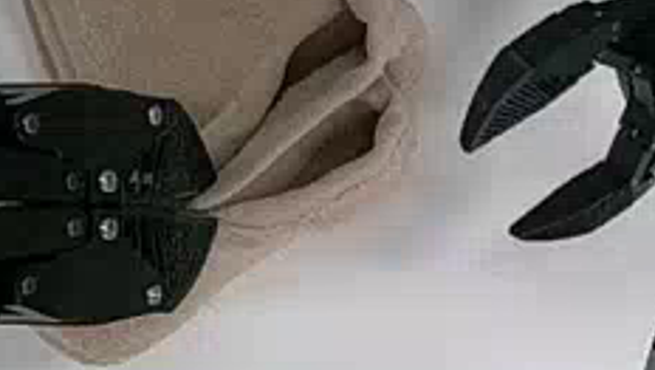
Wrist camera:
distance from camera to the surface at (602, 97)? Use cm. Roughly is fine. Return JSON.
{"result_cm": 50}
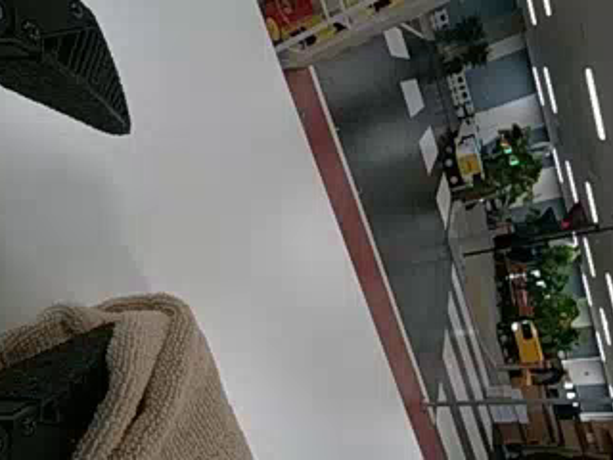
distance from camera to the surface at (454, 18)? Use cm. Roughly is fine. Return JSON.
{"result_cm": 941}
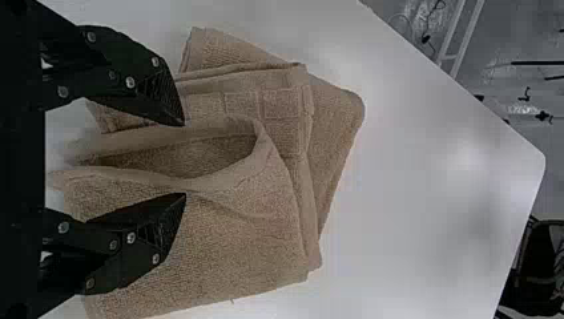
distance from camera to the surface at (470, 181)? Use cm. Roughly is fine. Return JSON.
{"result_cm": 47}
